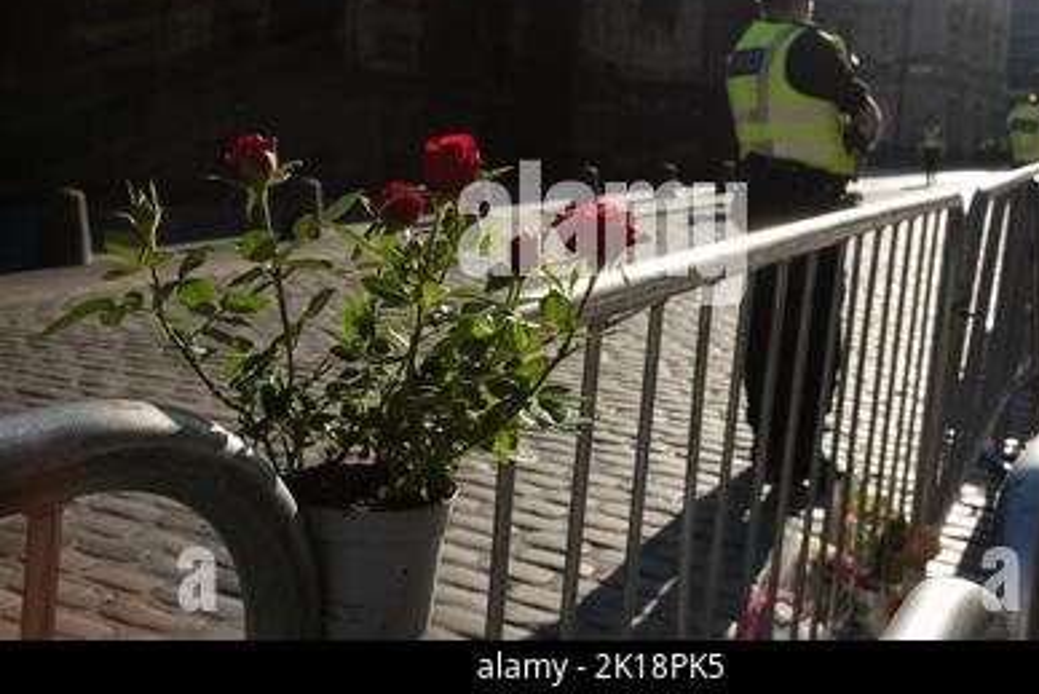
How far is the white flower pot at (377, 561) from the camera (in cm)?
142.4
